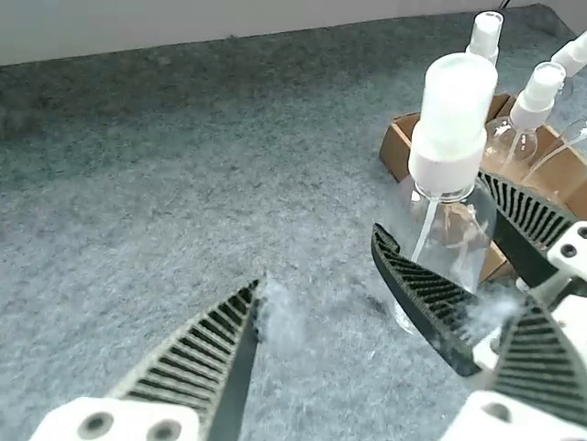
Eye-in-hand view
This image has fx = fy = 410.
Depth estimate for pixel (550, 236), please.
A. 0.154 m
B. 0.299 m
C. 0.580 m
A.
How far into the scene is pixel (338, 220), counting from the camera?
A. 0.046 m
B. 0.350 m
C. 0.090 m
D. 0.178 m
B.
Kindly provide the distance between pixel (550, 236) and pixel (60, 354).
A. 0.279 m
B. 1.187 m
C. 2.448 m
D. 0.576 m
A.
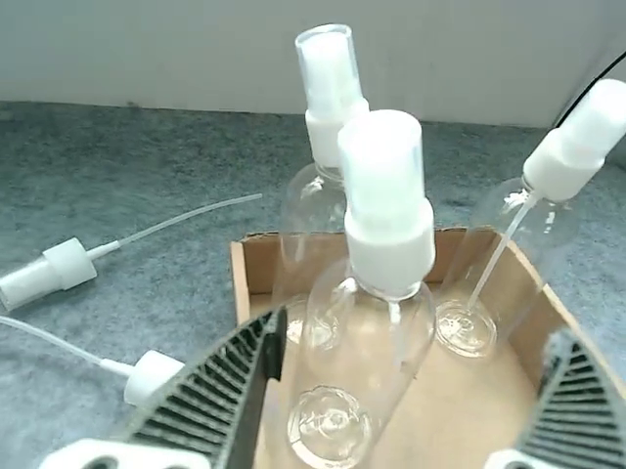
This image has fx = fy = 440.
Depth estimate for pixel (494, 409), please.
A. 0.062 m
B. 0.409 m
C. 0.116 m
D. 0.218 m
D.
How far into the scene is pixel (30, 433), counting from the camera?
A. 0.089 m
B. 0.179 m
B.
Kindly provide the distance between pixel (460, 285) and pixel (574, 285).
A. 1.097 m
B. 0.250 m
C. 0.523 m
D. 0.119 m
D.
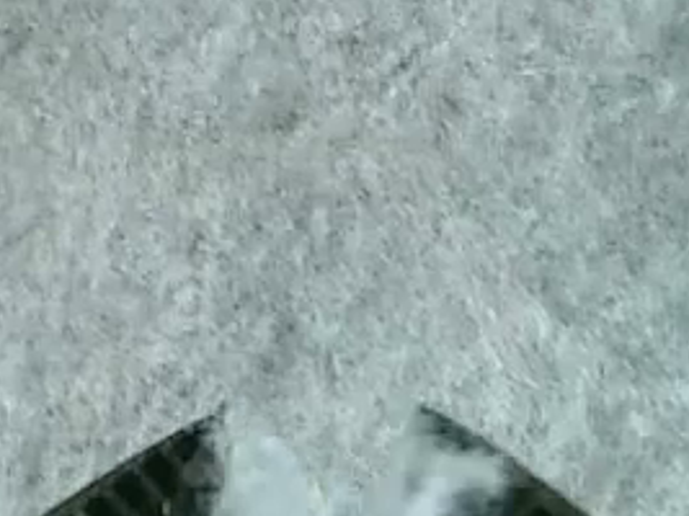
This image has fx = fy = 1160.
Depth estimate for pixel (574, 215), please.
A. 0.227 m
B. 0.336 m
A.
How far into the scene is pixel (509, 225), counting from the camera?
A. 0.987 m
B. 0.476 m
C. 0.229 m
C.
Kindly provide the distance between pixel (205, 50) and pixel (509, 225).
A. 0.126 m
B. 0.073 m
B.
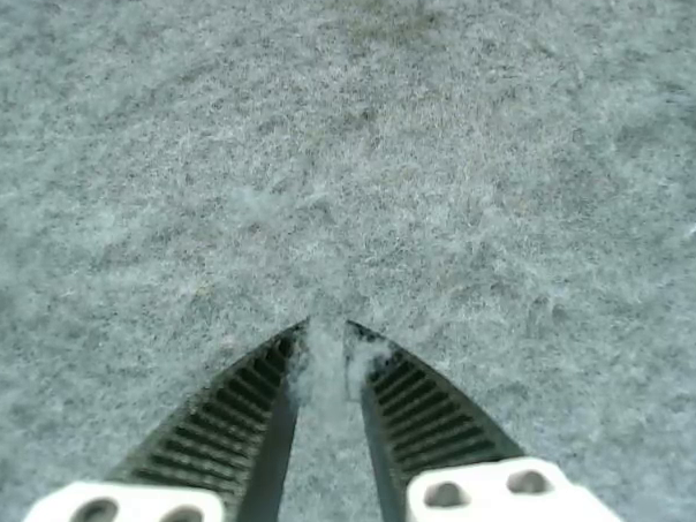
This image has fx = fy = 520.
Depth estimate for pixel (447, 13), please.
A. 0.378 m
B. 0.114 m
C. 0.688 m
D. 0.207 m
D.
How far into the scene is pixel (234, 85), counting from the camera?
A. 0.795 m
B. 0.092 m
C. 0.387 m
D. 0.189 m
D.
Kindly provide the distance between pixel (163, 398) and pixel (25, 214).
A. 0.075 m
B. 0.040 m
A.
